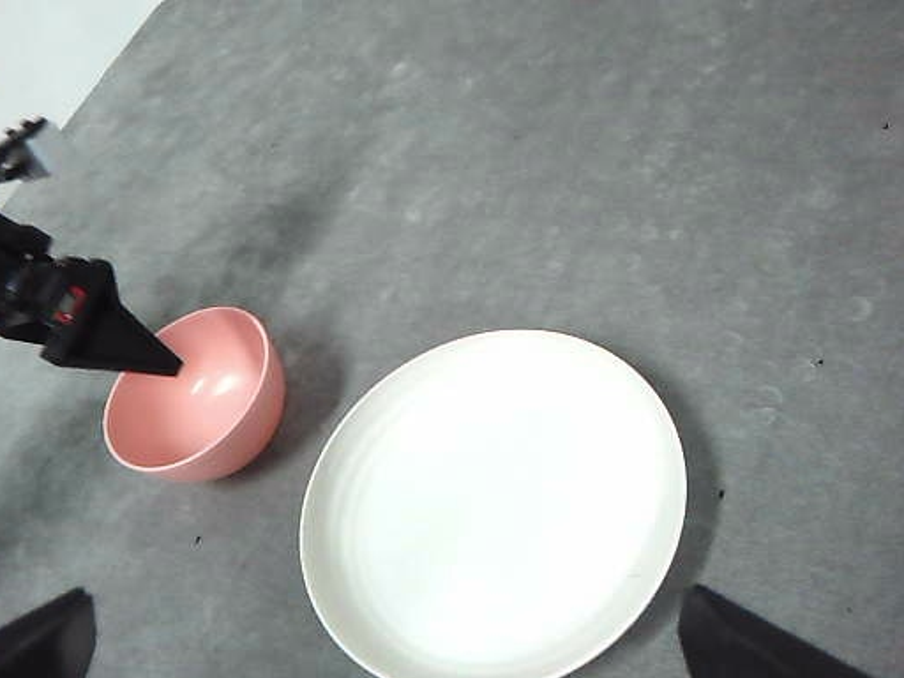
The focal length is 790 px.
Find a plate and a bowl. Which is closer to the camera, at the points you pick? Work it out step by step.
Plate: at (497, 512), depth ≈ 41.2 cm
Bowl: at (205, 398), depth ≈ 54.3 cm
Compare the depths: 41.2 < 54.3
Closer to the camera: plate
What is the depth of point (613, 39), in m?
0.582
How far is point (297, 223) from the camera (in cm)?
62.9
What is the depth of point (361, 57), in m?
0.718
